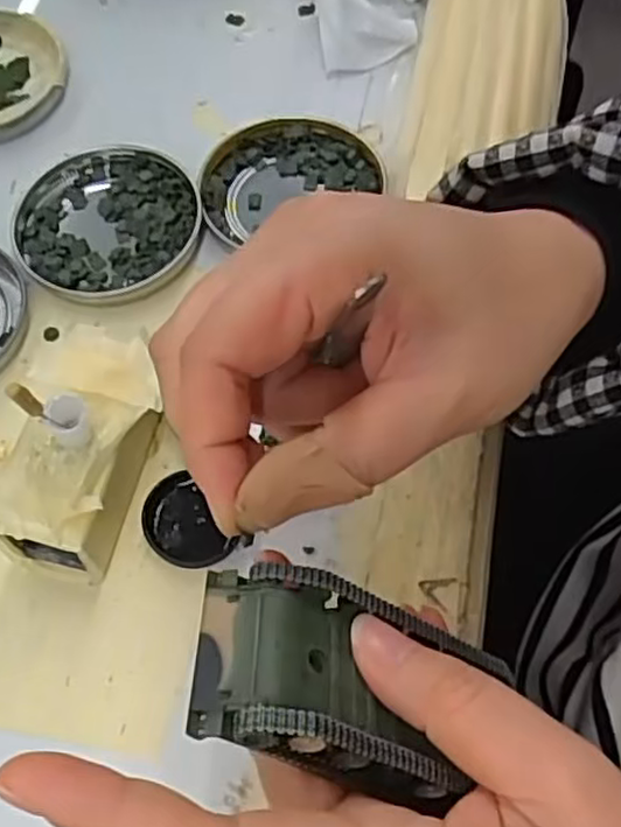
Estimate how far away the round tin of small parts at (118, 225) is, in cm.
33.6
